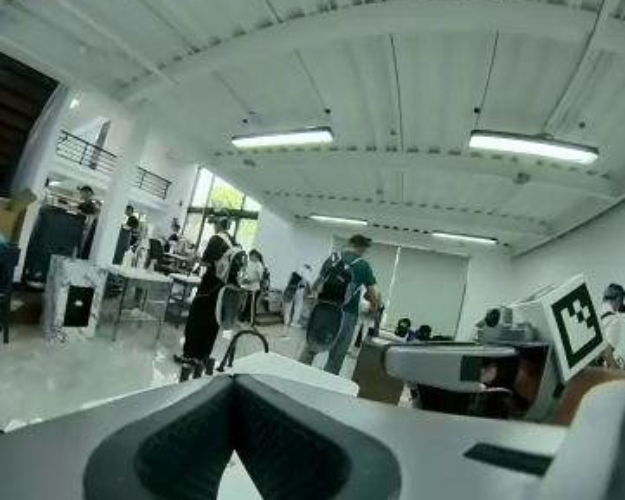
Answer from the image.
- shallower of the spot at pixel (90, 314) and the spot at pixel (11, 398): the spot at pixel (11, 398)
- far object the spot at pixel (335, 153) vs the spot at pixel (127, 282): the spot at pixel (335, 153)
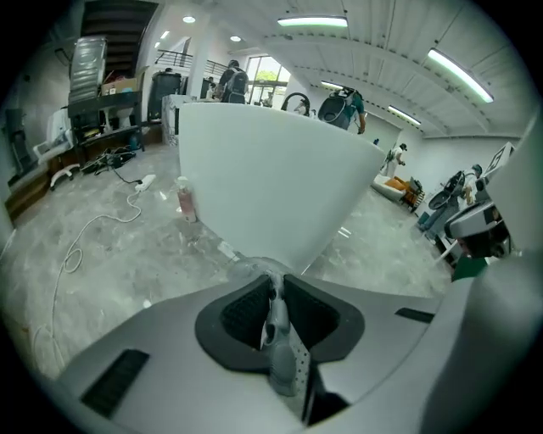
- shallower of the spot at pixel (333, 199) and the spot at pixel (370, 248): the spot at pixel (333, 199)
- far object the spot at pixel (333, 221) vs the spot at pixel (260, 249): the spot at pixel (260, 249)
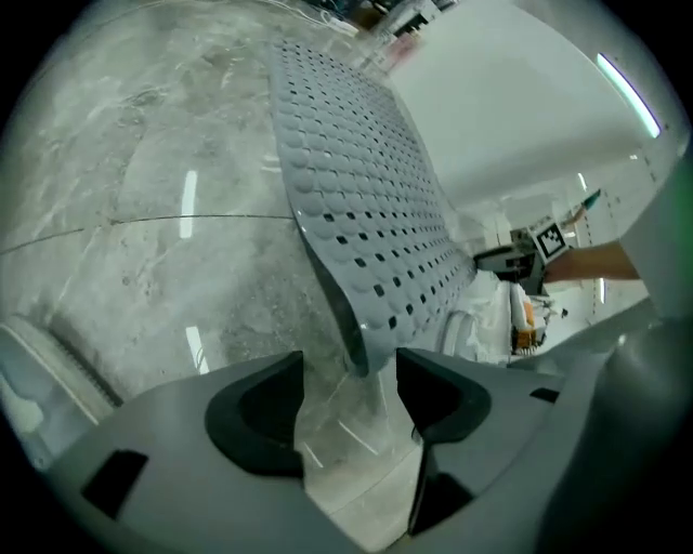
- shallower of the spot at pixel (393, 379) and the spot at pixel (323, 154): the spot at pixel (323, 154)
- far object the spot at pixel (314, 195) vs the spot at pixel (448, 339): the spot at pixel (448, 339)
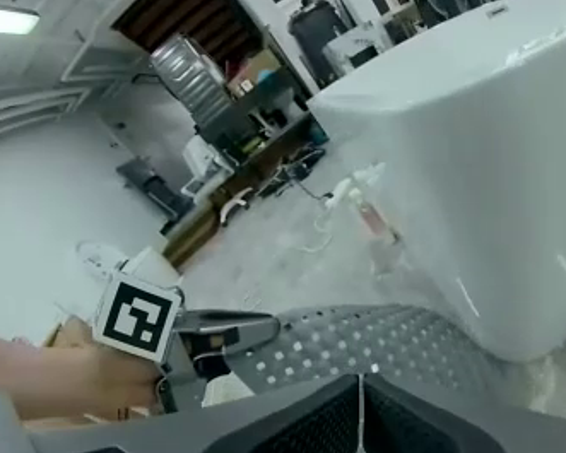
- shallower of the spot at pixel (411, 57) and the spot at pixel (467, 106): the spot at pixel (467, 106)
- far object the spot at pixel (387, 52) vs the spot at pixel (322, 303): the spot at pixel (322, 303)
